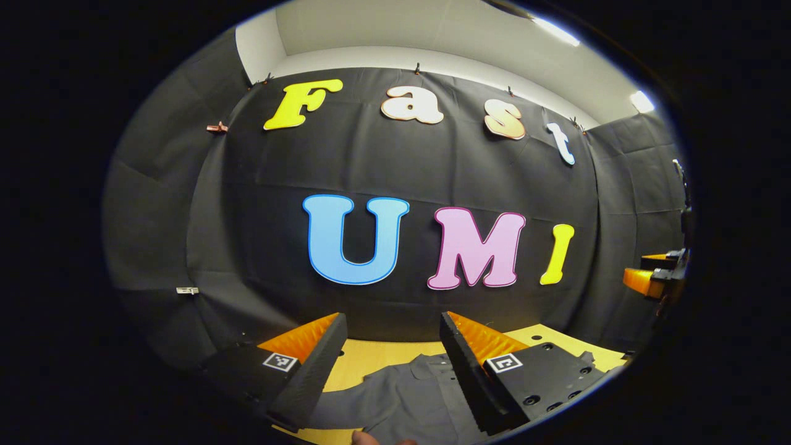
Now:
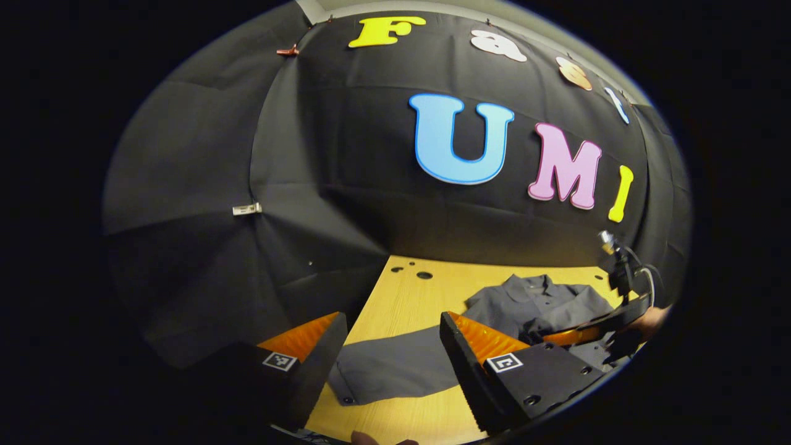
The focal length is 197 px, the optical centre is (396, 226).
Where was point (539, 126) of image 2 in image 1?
[439, 213]
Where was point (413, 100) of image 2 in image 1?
[306, 202]
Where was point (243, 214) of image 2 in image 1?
[185, 293]
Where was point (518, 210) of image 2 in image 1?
[419, 301]
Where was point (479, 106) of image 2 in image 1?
[370, 202]
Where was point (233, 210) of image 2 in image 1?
[177, 289]
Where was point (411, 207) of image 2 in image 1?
[314, 301]
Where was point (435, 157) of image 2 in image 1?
[327, 262]
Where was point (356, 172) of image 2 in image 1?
[266, 268]
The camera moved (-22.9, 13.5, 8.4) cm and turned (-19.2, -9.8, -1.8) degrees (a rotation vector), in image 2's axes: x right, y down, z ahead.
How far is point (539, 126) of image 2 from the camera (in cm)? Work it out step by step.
In image 1: (439, 213)
Lens distortion: too large to triangulate
Depth: about 44.8 cm
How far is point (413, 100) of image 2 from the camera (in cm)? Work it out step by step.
In image 1: (306, 202)
Lens distortion: too large to triangulate
Depth: about 47.9 cm
